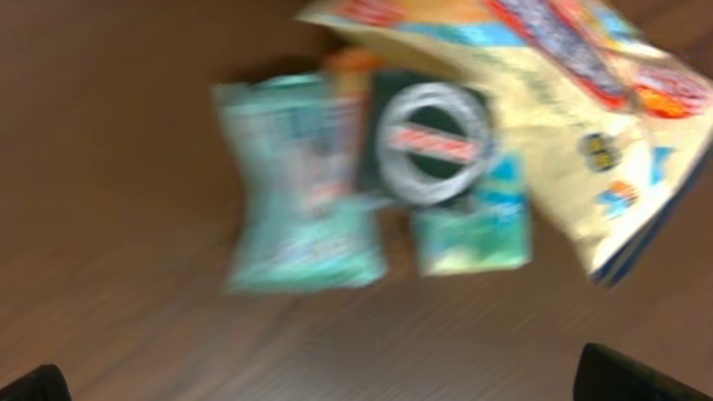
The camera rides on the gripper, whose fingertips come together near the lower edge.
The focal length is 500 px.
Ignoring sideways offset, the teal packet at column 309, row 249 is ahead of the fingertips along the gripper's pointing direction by 0.17 meters.
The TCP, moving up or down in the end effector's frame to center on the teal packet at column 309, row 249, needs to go 0.06 meters down.
